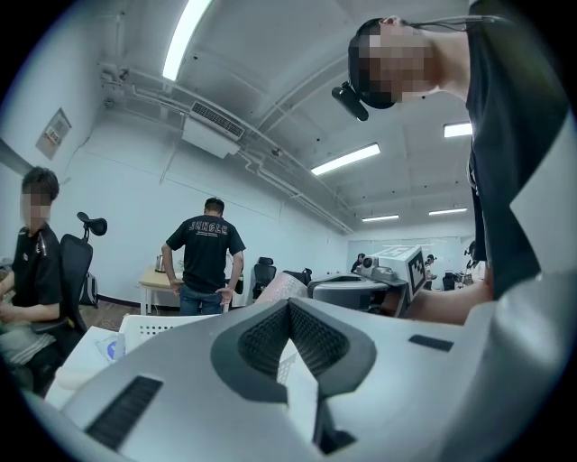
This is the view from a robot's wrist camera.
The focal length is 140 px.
camera to pixel [388, 142] distance pls
Tell me briefly. -> I'd say 2.23 meters.
Not the pixel distance, the real one: how far is pixel [377, 305] from pixel [210, 186]? Tell me briefly. -> Close to 2.93 meters.
Say how much deeper pixel [389, 184] sits than pixel [285, 105]. Tell me briefly. -> Just about 1.87 meters.
